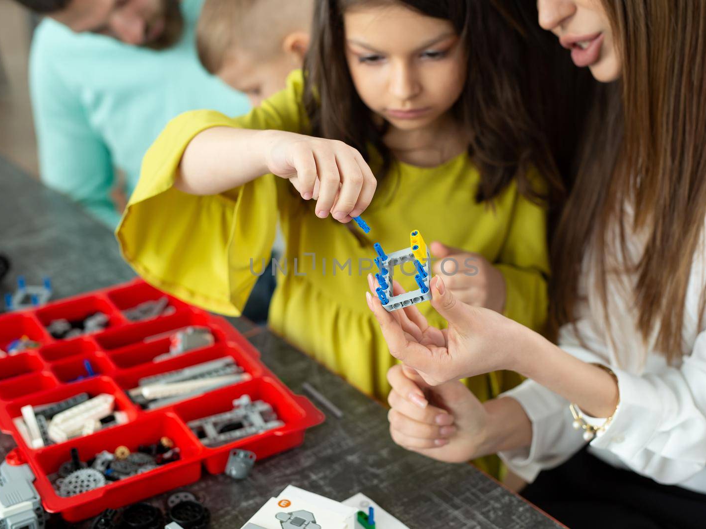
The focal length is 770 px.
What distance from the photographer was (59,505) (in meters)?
0.73

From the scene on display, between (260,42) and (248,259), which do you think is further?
(260,42)

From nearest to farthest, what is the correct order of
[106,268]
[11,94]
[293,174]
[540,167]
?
[293,174]
[540,167]
[106,268]
[11,94]

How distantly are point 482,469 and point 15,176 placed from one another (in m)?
1.16

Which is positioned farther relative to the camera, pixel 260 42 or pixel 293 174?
pixel 260 42

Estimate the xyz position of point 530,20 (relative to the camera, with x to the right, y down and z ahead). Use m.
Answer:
(0.22, -0.30, 0.93)

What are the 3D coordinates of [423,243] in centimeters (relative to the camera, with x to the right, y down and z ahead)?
(6, -2, 65)

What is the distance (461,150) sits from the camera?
3.35 ft

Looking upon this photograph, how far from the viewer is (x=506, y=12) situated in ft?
2.93

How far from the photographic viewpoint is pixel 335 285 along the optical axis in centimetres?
107

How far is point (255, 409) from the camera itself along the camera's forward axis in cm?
90

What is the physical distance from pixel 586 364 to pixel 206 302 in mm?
462

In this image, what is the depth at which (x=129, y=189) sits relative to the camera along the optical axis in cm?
196

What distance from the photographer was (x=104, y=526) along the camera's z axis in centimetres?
74

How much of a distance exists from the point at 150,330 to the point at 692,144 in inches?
28.7

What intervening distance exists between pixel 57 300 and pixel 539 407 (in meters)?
0.72

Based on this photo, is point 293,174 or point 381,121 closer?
point 293,174

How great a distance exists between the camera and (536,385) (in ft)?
3.25

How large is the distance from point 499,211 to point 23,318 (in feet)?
2.21

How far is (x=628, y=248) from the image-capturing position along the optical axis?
1.00 meters

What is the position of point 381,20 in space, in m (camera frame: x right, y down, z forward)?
(0.03, -0.27, 0.84)

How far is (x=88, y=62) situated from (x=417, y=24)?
1.26m

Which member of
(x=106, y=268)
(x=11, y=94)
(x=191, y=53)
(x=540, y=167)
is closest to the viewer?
(x=540, y=167)
